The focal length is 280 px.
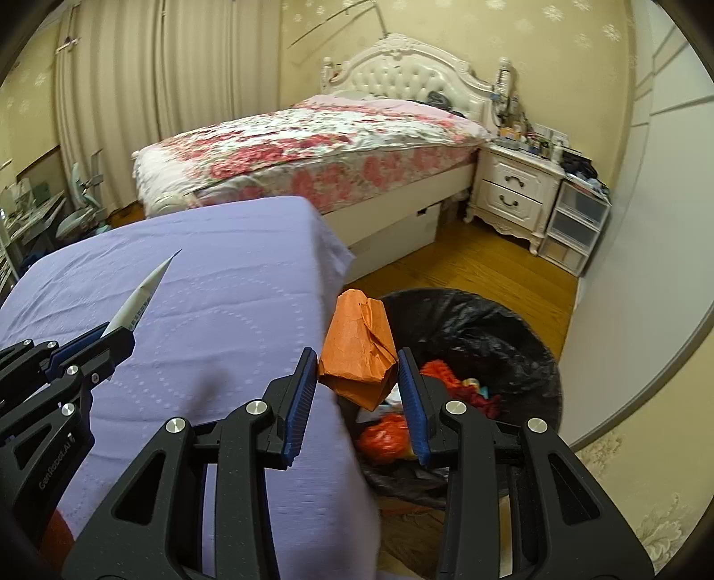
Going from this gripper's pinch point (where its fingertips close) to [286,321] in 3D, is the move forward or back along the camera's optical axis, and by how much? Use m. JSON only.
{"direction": "forward", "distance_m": 0.086}

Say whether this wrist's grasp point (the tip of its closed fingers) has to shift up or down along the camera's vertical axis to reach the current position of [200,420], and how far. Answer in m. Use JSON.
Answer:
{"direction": "down", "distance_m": 0.052}

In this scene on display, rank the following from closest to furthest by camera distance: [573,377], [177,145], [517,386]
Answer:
[517,386] → [573,377] → [177,145]

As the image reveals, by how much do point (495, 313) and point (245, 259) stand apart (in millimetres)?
312

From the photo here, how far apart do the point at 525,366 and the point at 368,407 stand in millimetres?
269

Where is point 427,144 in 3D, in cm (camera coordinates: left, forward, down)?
(-29.1, 102.4, -60.3)

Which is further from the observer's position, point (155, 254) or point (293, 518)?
point (155, 254)

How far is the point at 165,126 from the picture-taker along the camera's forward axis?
180.1 cm

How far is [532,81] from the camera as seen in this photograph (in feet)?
3.86

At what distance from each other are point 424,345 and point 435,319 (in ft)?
0.12

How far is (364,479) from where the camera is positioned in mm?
179

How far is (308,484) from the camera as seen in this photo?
0.12 meters

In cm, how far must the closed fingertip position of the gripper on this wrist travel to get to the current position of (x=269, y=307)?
12.5

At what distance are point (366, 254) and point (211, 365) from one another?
1024mm

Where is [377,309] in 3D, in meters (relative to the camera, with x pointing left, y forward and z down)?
(-0.009, 0.128, 0.010)

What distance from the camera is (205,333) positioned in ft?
0.66

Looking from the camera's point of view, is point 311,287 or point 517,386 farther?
point 517,386

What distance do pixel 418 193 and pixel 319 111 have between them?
1.17 meters

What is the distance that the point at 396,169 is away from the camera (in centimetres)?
97.8

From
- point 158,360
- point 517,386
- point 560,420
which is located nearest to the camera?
point 158,360

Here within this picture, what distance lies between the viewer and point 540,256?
145.0 centimetres

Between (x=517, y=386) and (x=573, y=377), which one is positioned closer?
(x=517, y=386)

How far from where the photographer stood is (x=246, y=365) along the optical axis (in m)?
0.18

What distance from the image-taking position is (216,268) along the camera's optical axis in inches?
10.53

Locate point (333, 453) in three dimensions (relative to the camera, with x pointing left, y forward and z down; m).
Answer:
(0.015, 0.140, 0.097)

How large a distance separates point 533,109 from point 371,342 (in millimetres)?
2079

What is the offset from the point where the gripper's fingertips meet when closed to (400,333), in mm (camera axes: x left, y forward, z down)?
(-56, 234, 25)
